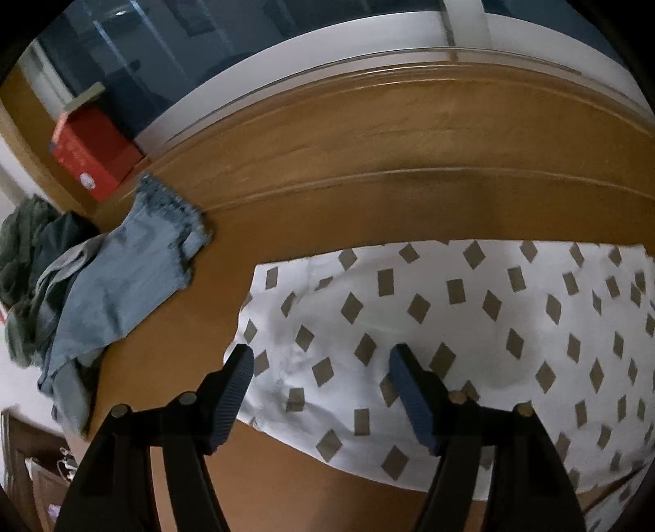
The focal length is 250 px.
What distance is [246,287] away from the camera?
0.19m

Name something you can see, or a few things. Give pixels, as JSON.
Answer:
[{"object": "glossy wooden worktop", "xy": [369, 164]}, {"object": "red box", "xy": [91, 158]}]

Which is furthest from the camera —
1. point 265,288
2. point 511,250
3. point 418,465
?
point 265,288

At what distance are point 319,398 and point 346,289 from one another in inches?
2.52

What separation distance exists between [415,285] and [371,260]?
3.2cm

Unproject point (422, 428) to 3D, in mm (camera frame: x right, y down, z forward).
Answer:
(34, 53, 72)

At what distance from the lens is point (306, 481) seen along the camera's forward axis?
0.10 metres

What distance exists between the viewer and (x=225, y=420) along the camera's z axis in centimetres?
7.5

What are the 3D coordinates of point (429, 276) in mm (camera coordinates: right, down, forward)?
(58, 0, 133)

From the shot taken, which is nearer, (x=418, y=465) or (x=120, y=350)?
(x=418, y=465)

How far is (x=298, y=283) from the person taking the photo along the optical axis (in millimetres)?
166

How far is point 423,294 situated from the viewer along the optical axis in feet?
0.43

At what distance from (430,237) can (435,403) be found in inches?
4.18

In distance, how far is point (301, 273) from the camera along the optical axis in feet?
0.55

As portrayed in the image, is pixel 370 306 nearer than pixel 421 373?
No

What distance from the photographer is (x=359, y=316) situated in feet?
0.45

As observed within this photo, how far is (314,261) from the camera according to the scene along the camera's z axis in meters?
0.17

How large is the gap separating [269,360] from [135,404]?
0.17 m
